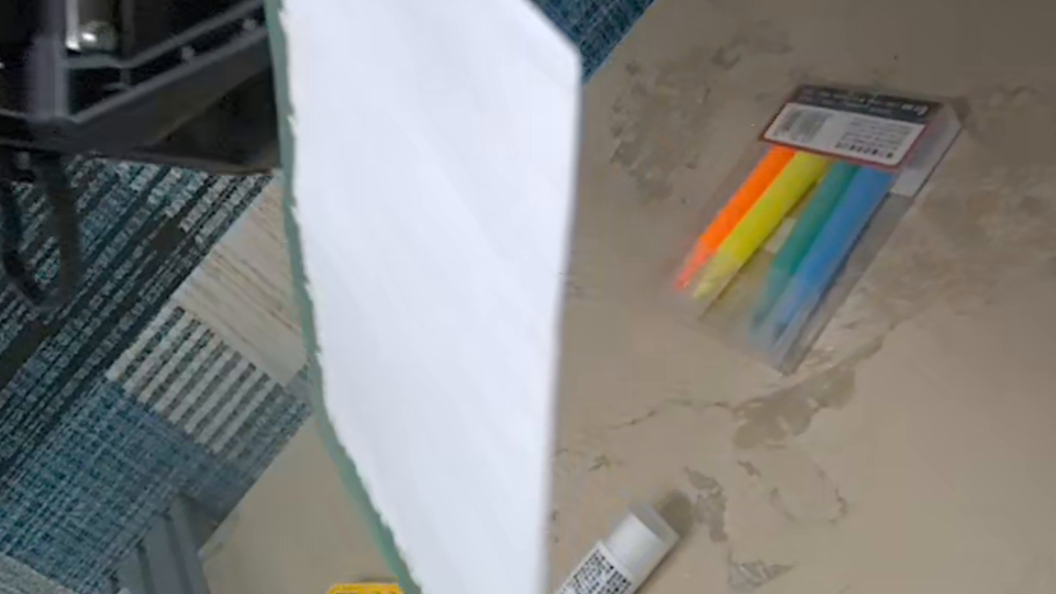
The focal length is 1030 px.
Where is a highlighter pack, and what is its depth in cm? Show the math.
Position in the image: (838, 165)
Opposite edges: (718, 329), (887, 92)
Size in the image = √((887 - 718)² + (329 - 92)²) = 291 px
Real size ≈ 13.2 cm
Distance from the camera = focal length · real size / size in the image = 1030 · 13.2 / 291 = 46.7 cm
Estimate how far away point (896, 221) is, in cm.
46.4
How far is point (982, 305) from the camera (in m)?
0.41
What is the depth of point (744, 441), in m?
0.45
